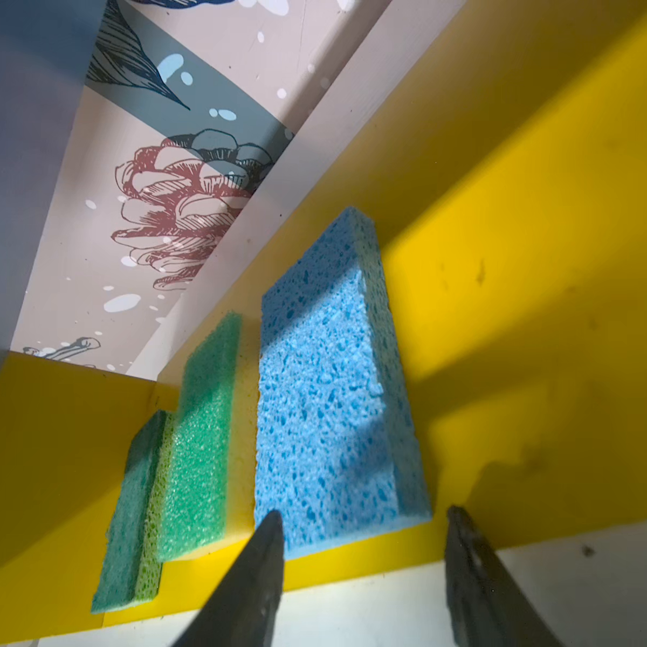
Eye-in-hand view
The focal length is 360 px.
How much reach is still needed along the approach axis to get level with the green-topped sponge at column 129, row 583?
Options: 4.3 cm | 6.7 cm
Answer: 6.7 cm
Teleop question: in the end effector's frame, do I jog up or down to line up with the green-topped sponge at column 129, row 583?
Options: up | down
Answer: down
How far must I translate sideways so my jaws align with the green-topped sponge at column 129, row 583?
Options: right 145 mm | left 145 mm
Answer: left 145 mm
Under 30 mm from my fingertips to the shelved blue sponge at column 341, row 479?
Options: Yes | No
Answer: Yes
